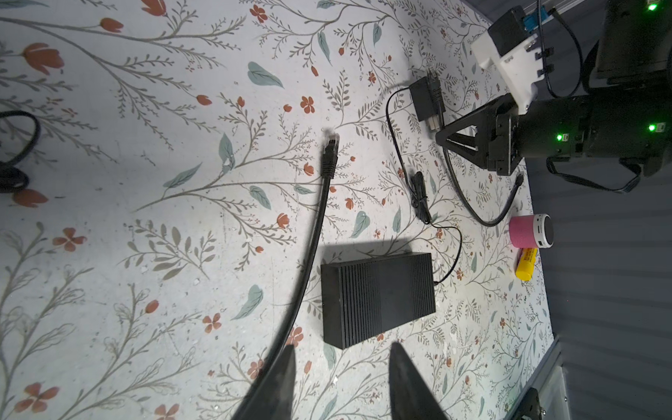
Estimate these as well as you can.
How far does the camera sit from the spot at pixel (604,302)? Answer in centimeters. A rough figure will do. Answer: 55 cm.
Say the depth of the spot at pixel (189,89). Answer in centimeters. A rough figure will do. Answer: 19 cm.
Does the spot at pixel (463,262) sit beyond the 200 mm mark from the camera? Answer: Yes.
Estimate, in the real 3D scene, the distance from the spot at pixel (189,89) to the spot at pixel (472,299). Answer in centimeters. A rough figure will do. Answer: 44 cm.
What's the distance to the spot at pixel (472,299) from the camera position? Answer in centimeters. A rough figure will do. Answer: 40 cm.
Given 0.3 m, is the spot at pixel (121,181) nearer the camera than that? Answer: Yes.
